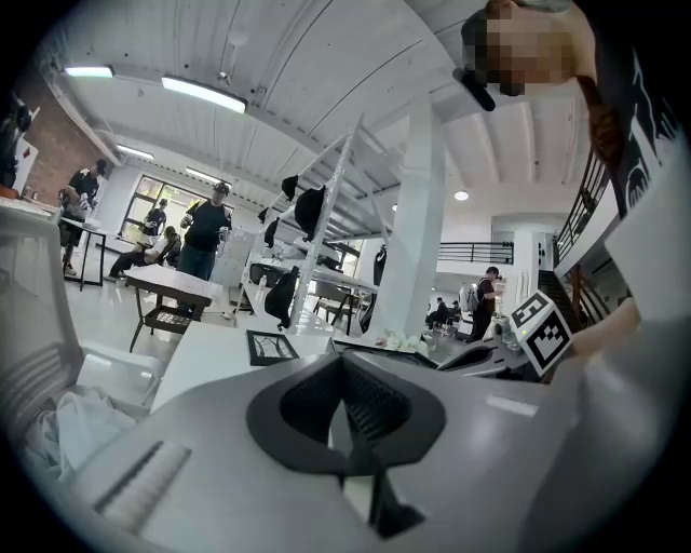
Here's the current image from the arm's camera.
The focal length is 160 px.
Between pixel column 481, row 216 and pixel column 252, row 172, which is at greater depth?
pixel column 481, row 216
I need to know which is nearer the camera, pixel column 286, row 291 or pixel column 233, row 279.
pixel column 286, row 291
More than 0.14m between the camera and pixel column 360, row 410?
no
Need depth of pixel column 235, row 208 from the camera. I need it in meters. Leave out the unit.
4.34
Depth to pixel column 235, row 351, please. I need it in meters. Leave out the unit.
0.30
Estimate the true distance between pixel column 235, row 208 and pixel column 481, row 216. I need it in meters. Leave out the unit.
8.23
